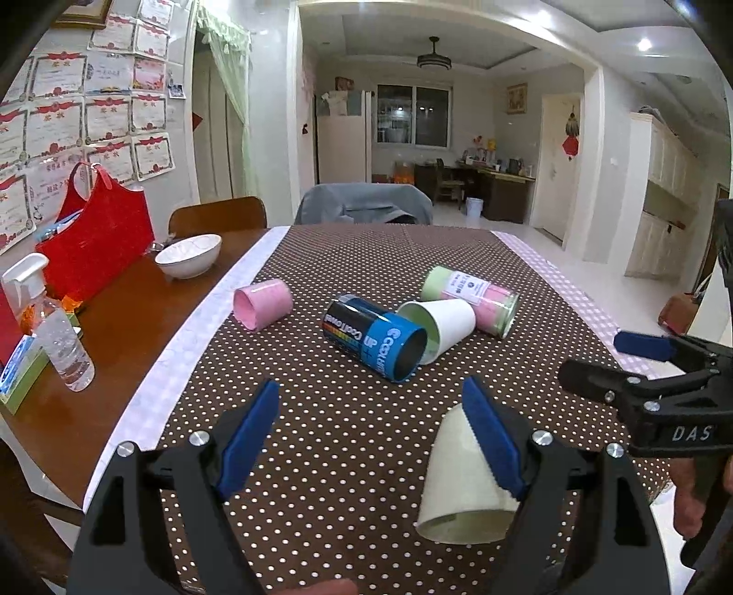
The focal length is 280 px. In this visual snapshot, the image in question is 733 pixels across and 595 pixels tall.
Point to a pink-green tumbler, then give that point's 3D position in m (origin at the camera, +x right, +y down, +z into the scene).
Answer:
(476, 298), at (0.142, -0.012, 0.353)

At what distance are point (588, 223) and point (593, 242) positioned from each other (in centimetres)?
26.5

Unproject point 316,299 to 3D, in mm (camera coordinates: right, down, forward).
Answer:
(-85, -12, 450)

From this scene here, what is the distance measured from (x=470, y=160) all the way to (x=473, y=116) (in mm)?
893

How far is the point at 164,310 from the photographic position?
41.8 centimetres

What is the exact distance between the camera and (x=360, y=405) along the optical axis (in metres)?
0.277

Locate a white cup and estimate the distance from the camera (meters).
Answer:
(439, 320), 0.295 meters

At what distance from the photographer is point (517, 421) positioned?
7.9cm

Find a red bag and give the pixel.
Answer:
[95,247]

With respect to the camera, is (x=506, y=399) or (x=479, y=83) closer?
(x=506, y=399)

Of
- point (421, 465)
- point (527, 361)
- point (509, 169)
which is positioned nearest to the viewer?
point (421, 465)

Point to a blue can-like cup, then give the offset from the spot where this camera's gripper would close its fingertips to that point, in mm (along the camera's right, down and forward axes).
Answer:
[376, 338], offset (7, -3, 152)

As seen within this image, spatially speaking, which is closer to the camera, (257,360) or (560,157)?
(257,360)

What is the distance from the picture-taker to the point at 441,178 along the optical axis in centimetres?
410.6

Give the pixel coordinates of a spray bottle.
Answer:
[60, 338]

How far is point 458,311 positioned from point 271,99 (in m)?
2.406

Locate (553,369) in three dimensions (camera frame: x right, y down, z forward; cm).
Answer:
(24.4, 8.3, 30.9)

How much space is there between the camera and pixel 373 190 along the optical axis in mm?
1003

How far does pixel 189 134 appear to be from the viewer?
1.090 meters

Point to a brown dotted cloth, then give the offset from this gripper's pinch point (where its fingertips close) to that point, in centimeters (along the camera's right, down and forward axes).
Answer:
(347,412), offset (-2.1, 7.0, 13.8)

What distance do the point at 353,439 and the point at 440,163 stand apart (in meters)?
4.627

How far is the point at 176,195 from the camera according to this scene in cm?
110.1

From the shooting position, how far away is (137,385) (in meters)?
0.267
